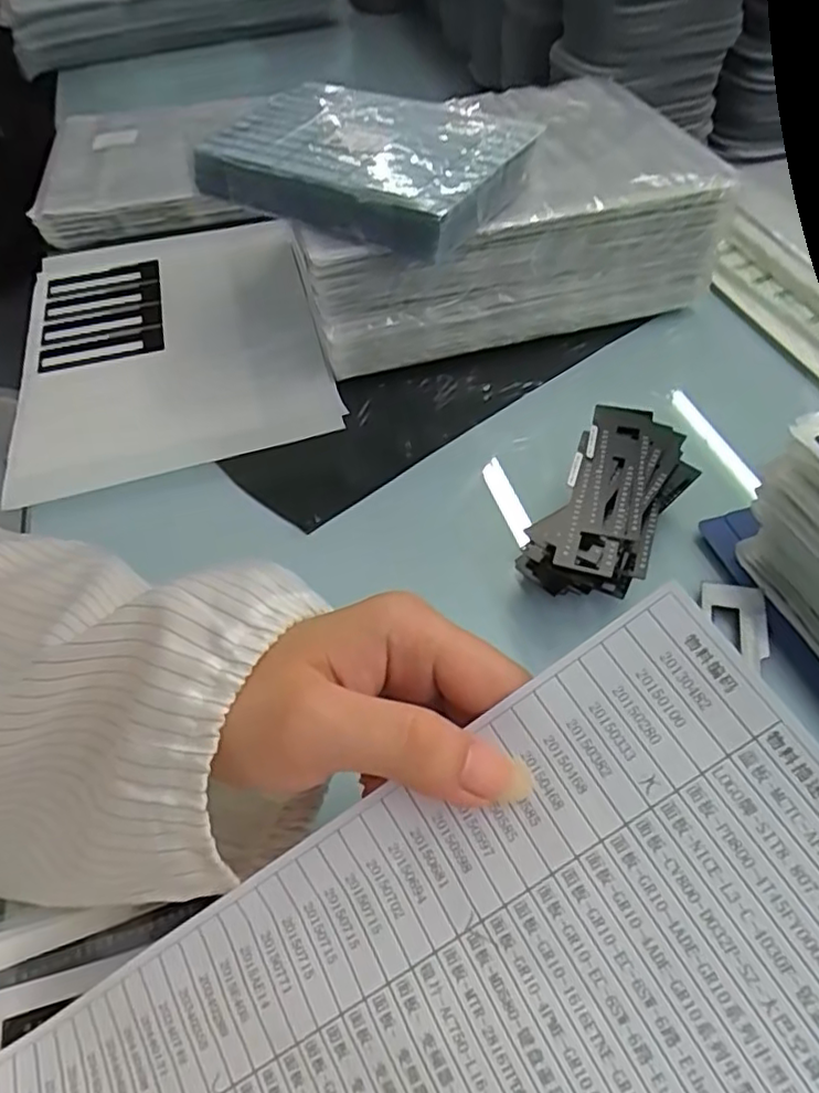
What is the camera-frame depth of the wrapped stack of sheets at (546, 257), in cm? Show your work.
Opposite edges: (300, 263), (736, 173)
Physical size across the view ≈ 31.1 cm
Size in pixels = √((736 - 300)² + (263 - 173)²) = 445 px
Focal length ≈ 680 px
Distance from the camera = focal length × physical size / size in pixels = 680 × 31.1 / 445 = 47.5 cm
